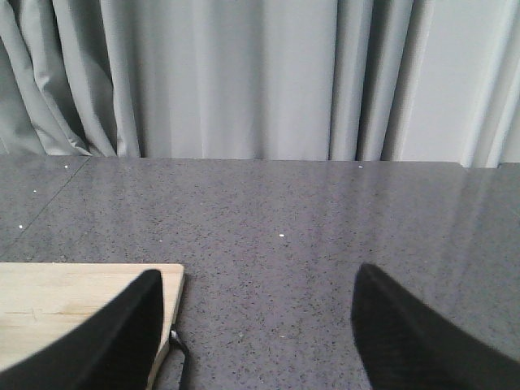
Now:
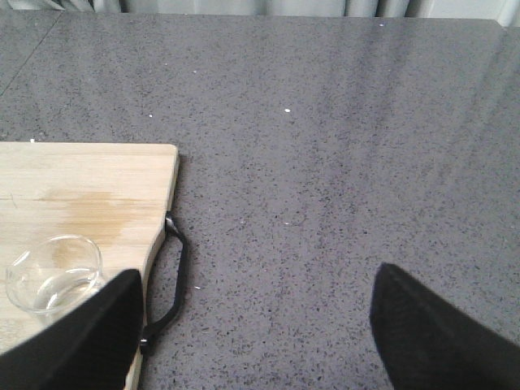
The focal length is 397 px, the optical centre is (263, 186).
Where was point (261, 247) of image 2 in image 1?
[258, 359]
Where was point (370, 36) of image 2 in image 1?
[352, 175]
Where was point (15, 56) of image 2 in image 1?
[45, 192]
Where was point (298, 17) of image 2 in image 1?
[290, 160]
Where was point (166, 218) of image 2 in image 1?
[171, 331]
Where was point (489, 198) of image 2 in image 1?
[467, 313]
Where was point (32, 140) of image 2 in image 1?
[53, 262]
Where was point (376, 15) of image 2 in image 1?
[355, 159]
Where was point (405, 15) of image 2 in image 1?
[381, 159]
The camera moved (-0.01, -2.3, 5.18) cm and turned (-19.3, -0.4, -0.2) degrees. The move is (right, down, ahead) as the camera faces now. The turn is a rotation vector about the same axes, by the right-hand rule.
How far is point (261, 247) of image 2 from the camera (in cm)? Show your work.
In image 1: (258, 359)
Lens distortion: small
With the camera's turn undone = (258, 359) rotated by (19.3, 0.4, 0.2) degrees = (261, 215)
Shift in y = 215 - 247 = -32 px
Pixels from centre = 215 - 186 = 29 px
Depth = (focal length * move down - pixels from centre * move ahead) / shift = (397 * (-2.3) - 29 * 5.18) / (-32) = (-913.1 - 150.22) / (-32) = -1063.32 / (-32) = 33.2 cm
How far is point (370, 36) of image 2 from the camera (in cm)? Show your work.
In image 1: (352, 175)
Lens distortion: small
With the camera's turn undone = (352, 175) rotated by (19.3, 0.4, 0.2) degrees = (362, 35)
Shift in x = 362 - 370 = -8 px, too small to triangulate
Depth by eye ~ 58.3 cm
